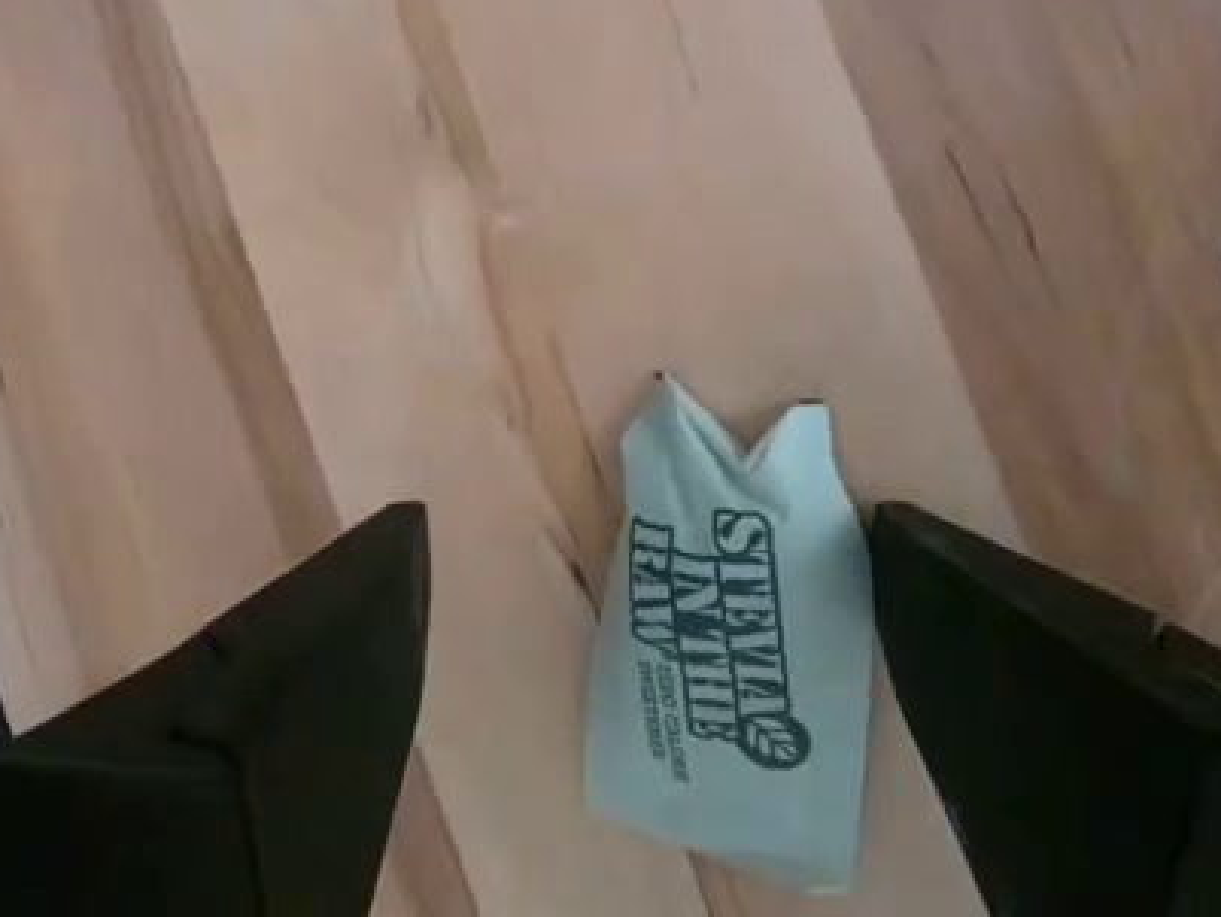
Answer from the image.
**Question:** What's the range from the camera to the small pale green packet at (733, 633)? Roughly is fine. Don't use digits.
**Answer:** four inches

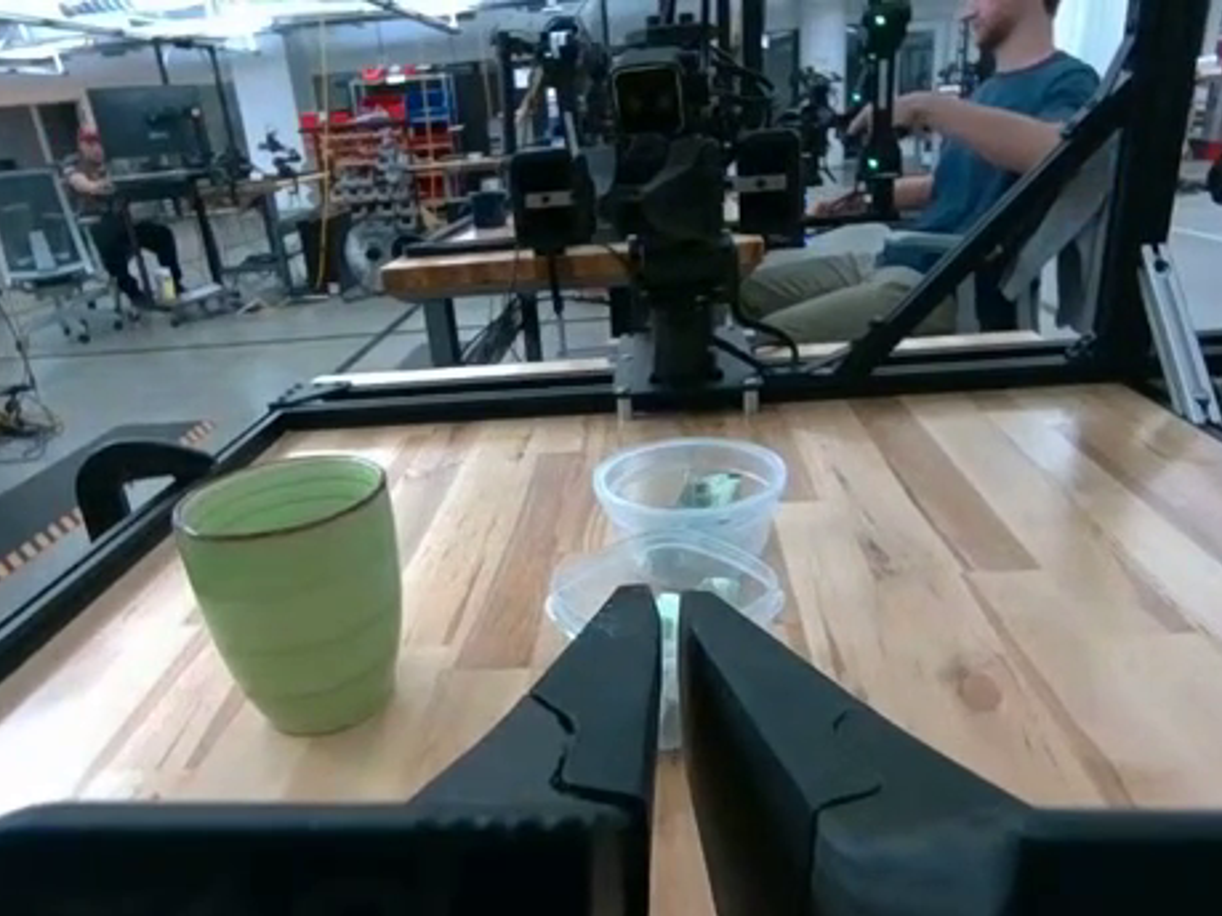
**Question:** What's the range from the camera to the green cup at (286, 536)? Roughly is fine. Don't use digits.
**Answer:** thirteen inches

